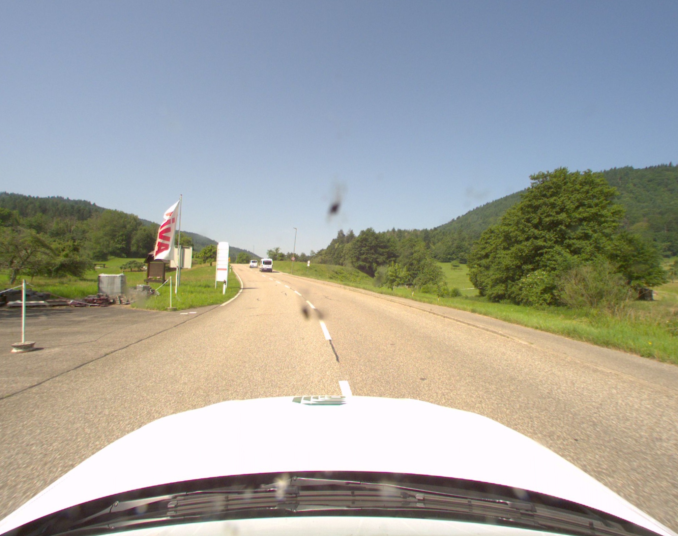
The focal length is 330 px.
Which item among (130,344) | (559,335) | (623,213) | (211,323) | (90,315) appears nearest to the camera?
(130,344)

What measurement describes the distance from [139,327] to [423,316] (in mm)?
8657

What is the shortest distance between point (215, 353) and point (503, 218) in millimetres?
61828

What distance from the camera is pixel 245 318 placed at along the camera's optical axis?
1067 cm

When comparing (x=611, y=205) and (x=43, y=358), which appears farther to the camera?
(x=611, y=205)

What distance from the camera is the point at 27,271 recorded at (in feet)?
131

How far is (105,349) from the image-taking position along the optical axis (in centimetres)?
613

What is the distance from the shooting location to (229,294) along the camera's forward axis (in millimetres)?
18387

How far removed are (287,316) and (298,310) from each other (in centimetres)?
153

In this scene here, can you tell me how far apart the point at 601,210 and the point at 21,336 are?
55597mm

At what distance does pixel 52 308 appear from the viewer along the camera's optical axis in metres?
12.0

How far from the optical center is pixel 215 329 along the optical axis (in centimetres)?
850

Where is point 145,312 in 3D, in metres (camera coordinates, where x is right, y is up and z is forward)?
(-7.24, -1.65, 11.59)

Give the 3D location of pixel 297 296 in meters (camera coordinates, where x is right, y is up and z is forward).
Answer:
(-2.48, -1.62, 18.71)

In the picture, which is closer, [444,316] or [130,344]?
[130,344]

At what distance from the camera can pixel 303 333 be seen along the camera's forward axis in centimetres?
810

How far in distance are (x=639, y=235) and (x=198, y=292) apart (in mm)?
75587

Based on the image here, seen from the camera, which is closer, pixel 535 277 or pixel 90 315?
pixel 90 315

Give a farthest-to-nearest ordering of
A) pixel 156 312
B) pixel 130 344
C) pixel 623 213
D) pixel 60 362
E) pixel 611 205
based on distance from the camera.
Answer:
1. pixel 611 205
2. pixel 623 213
3. pixel 156 312
4. pixel 130 344
5. pixel 60 362

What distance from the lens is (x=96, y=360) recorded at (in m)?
5.37

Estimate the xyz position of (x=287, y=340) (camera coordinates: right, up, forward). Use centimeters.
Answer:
(-121, -162, 731)

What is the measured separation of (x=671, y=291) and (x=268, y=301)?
103799mm

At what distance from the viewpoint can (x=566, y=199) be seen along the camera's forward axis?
4641 cm
